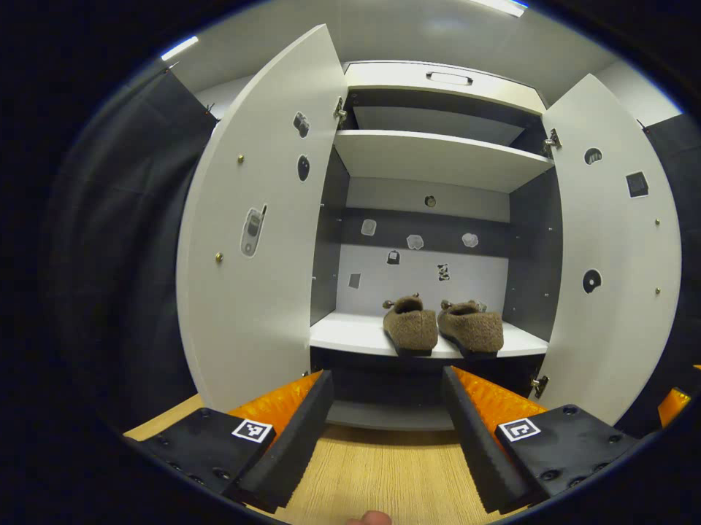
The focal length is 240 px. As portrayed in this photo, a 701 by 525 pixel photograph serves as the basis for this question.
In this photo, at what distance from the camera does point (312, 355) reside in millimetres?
429

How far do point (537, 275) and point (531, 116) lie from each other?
437mm

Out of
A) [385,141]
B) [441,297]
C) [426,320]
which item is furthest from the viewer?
[441,297]

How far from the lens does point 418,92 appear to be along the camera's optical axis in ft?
1.239

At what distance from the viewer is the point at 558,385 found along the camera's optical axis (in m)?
0.233

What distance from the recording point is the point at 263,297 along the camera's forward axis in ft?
0.831

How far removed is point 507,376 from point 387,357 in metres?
0.358

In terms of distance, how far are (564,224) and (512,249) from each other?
263mm

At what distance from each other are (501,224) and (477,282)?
0.209 m

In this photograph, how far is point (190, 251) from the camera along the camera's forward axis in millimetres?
144

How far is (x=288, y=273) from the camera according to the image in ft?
1.022

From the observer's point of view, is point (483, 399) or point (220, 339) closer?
point (483, 399)

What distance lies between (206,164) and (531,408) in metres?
0.270

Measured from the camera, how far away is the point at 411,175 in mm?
595

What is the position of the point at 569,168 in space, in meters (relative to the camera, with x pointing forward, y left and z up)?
(0.248, -0.387, 0.204)

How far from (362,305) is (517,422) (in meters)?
0.618

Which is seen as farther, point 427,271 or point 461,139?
point 427,271

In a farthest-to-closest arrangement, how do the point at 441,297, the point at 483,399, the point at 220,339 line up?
the point at 441,297 → the point at 220,339 → the point at 483,399

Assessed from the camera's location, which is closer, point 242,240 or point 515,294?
point 242,240

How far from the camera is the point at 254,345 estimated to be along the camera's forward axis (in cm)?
23.2

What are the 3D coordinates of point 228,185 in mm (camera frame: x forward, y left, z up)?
(173, 107, 74)

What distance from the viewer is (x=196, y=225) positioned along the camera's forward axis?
0.146 meters

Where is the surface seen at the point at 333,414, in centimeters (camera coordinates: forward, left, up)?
(42.4, 5.4, -38.7)
